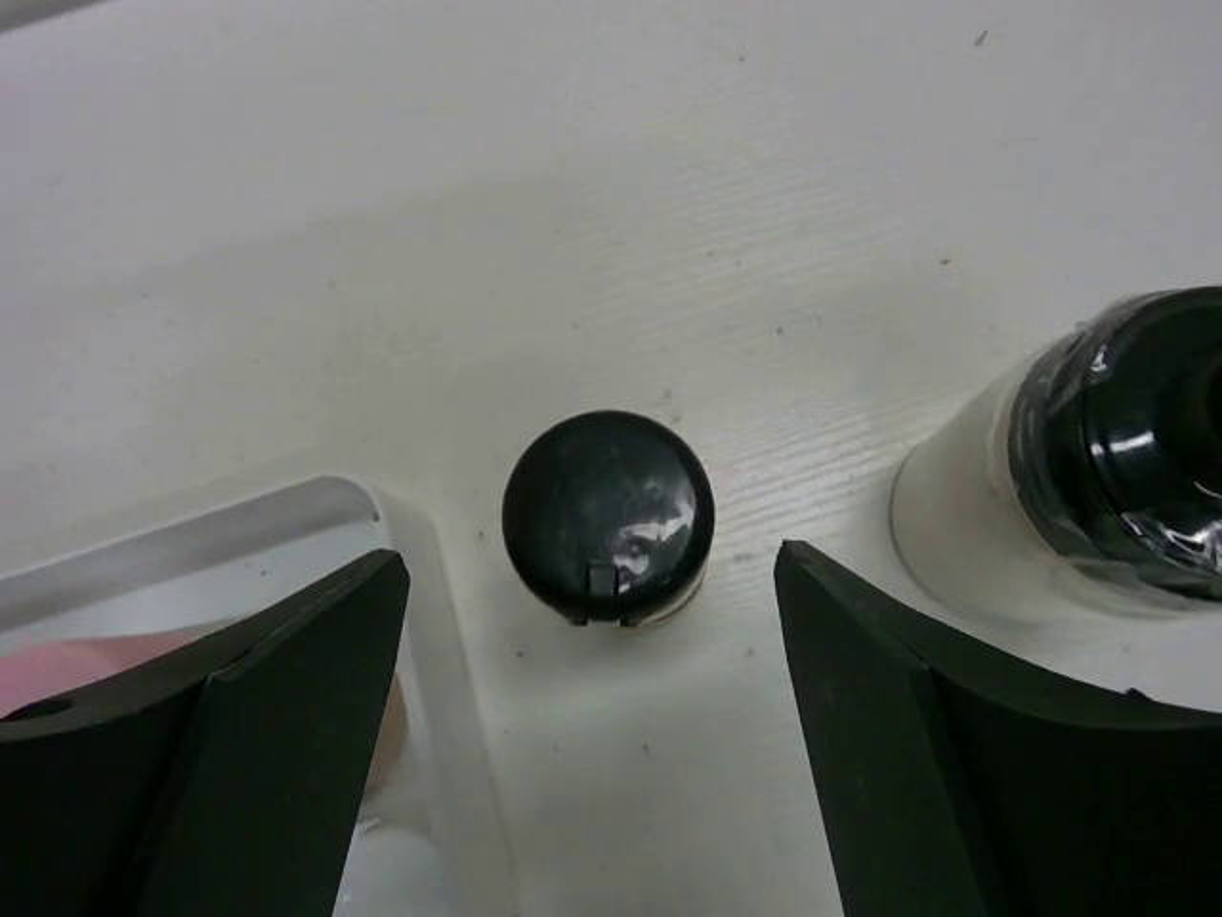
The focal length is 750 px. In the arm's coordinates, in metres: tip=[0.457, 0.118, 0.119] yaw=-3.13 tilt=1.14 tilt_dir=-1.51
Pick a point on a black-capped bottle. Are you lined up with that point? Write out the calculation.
Black-capped bottle: at (608, 518)
Going straight down, the gripper lands at: (589, 562)
Gap right in the picture ≈ 0.005 m
Gap up in the picture ≈ 0.007 m
Picture right, in the arm's axes = (cos(yaw), sin(yaw)) = (cos(-3.13), sin(-3.13)) = (-1.000, -0.012)
Picture up, in the arm's axes = (-sin(yaw), cos(yaw)) = (0.012, -1.000)
Move = gap right * picture right + gap up * picture up = 0.005 * (-1.000, -0.012) + 0.007 * (0.012, -1.000) = (-0.005, -0.007) m
Goal = tip + move = (0.457, 0.118) + (-0.005, -0.007) = (0.452, 0.111) m
Length of the move = sqrt((-0.005)^2 + (-0.007)^2) = 0.009 m
Lined up (within 0.02 m)? 0.009 < 0.02, so yes
